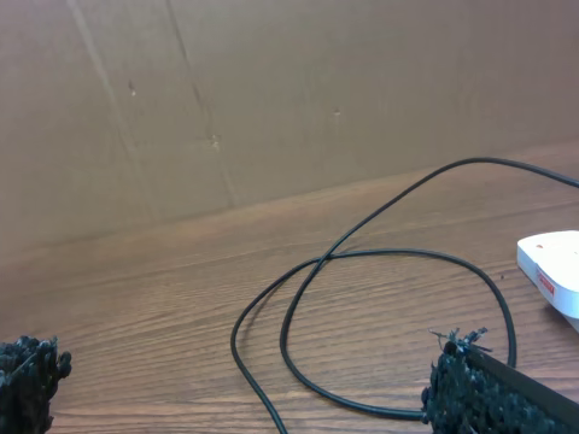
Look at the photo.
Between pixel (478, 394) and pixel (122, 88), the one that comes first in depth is pixel (478, 394).
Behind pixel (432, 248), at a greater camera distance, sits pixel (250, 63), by 13 cm.
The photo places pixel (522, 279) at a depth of 36 cm.
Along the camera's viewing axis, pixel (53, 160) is 64 cm out.
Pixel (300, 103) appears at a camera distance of 58 cm.
